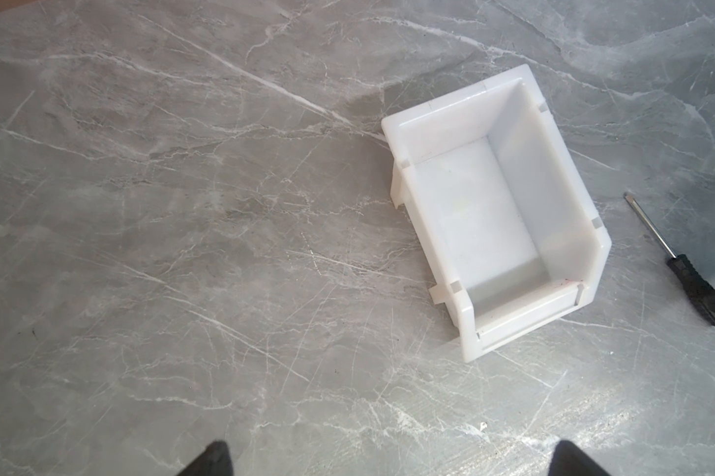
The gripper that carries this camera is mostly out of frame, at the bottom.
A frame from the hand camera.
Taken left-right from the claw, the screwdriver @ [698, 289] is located 28cm right.
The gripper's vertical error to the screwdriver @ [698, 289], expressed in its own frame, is 6cm down.
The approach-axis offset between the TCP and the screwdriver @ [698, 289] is 20cm.
